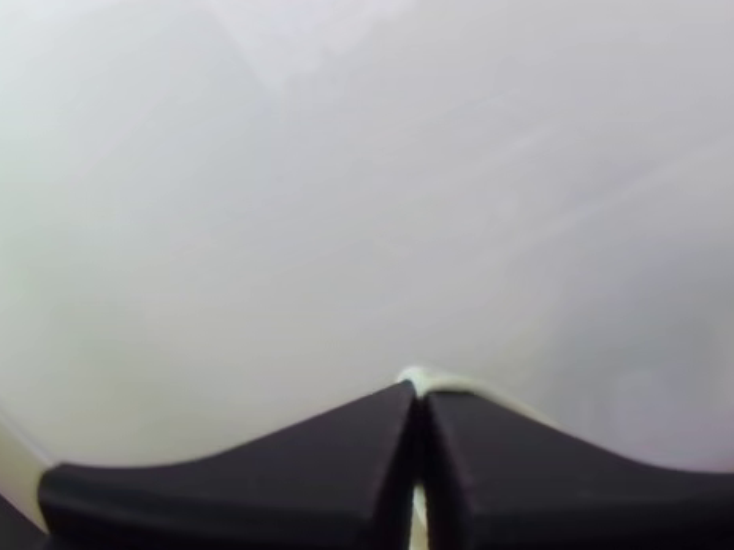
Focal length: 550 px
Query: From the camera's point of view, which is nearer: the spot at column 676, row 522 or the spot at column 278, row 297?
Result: spot at column 676, row 522
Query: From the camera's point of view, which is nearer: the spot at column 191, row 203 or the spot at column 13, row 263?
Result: spot at column 191, row 203
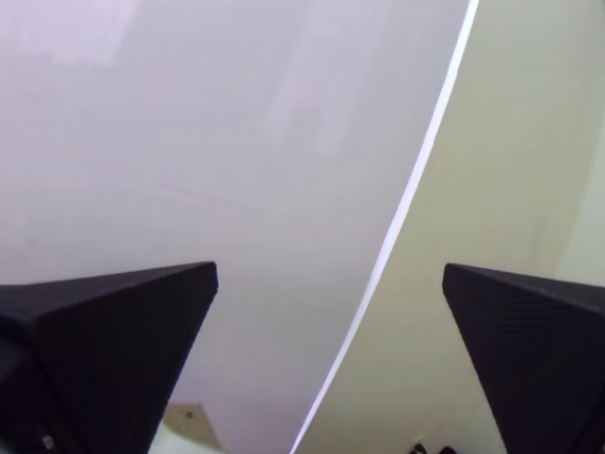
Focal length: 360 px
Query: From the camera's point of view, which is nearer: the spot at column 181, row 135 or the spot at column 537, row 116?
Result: spot at column 181, row 135
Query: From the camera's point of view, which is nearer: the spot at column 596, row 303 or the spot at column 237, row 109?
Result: spot at column 596, row 303
